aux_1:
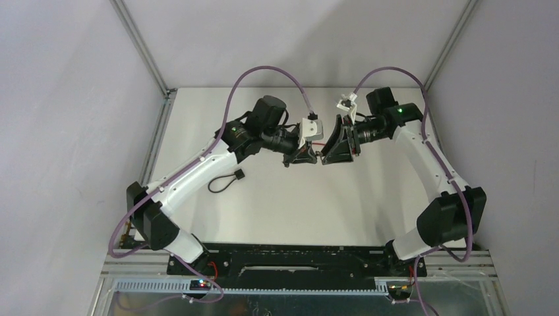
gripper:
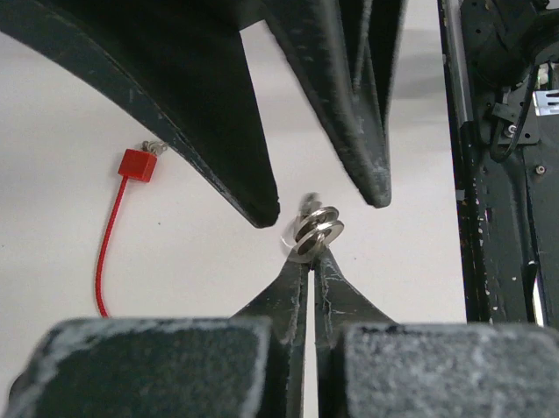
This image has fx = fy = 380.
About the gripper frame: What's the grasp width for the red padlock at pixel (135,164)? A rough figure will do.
Approximately 4 cm.
